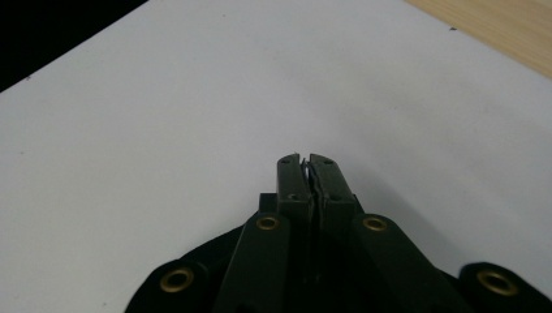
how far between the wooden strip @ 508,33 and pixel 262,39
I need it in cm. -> I'd say 16.7 cm.
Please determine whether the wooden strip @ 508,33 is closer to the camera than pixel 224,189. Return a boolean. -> false
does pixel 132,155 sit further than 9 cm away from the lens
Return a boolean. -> true
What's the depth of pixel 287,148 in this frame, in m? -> The depth is 0.158 m.
